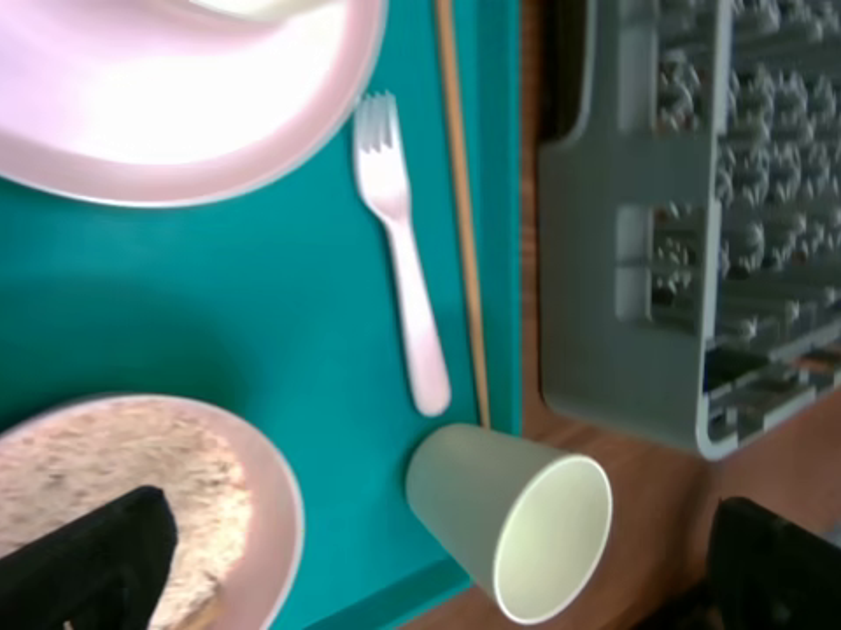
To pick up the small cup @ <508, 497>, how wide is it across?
7.0 centimeters.
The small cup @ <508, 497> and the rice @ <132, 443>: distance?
14.9 centimeters.
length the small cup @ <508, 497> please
10.1 centimeters.
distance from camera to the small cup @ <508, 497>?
23.8 centimeters.
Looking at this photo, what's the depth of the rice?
21.1 centimeters.
